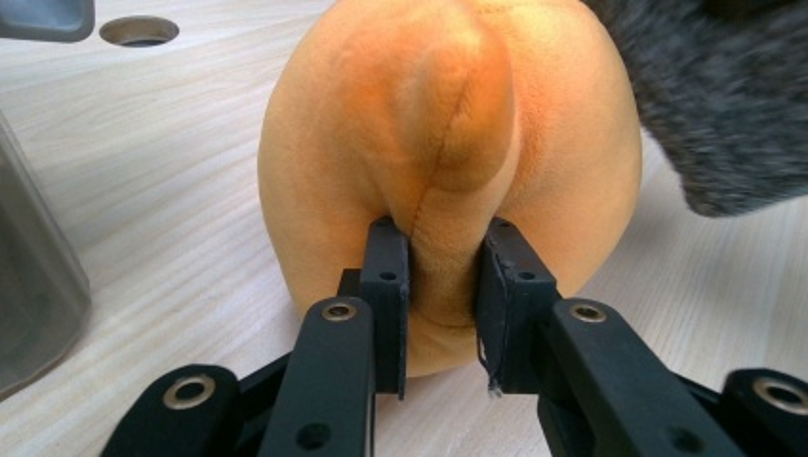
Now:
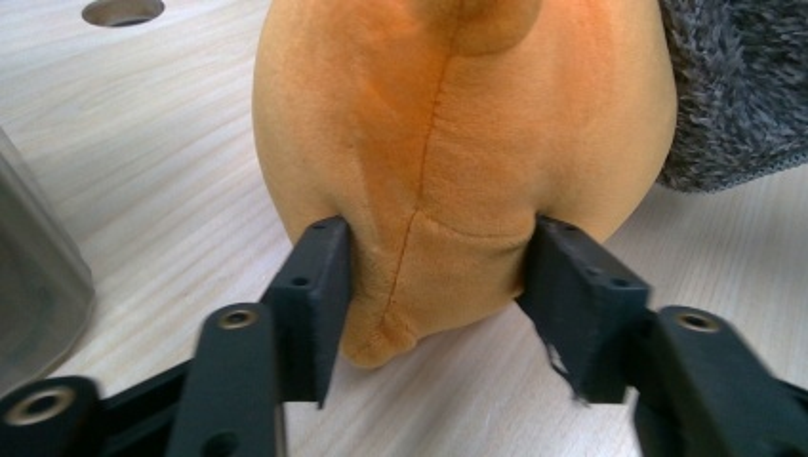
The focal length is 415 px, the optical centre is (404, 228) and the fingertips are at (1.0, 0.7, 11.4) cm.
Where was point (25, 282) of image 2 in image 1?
[25, 288]
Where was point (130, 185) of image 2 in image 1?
[132, 201]
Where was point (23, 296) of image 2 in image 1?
[23, 300]
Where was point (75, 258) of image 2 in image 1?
[76, 266]
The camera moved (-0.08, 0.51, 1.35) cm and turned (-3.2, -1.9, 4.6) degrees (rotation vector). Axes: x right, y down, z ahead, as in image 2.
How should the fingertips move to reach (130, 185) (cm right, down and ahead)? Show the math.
In image 1: (132, 201)
Lens distortion: small
With the camera's turn undone = (132, 201) rotated by (3.2, 1.9, -4.6) degrees = (148, 199)
Parallax in x = 148 - 130 = 18 px
Pixels from centre = 148 - 404 = -256 px
Depth = (focal length * move right - pixels from centre * move ahead) / parallax = (415 * (-0.08) - (-256) * 1.35) / 18 = (-33.2 - (-345.6)) / 18 = 312.4 / 18 = 17.4 cm
Right of the camera = (x - centre x) * depth / focal length = (130 - 404) * 17.4 / 415 = -11.5 cm
Down from the camera = (y - centre y) * depth / focal length = (185 - 228) * 17.4 / 415 = -1.8 cm
Offset = (right, down, depth) - fingertips = (-11.5, -1.8, 17.4) - (1.0, 0.7, 11.4) = (-12.5, -2.5, 6.0) cm
Would the fingertips close on that exact spot? no
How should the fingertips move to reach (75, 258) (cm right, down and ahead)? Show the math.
In image 1: (76, 266)
Lens distortion: small
With the camera's turn undone = (76, 266) rotated by (3.2, 1.9, -4.6) degrees = (102, 267)
Parallax in x = 102 - 75 = 27 px
Pixels from centre = 102 - 404 = -302 px
Depth = (focal length * move right - pixels from centre * move ahead) / parallax = (415 * (-0.08) - (-302) * 1.35) / 27 = (-33.2 - (-407.7)) / 27 = 374.5 / 27 = 13.9 cm
Right of the camera = (x - centre x) * depth / focal length = (75 - 404) * 13.9 / 415 = -11.0 cm
Down from the camera = (y - centre y) * depth / focal length = (258 - 228) * 13.9 / 415 = 1.0 cm
Offset = (right, down, depth) - fingertips = (-11.0, 1.0, 13.9) - (1.0, 0.7, 11.4) = (-12.0, 0.3, 2.5) cm
Would the fingertips close on that exact spot? no
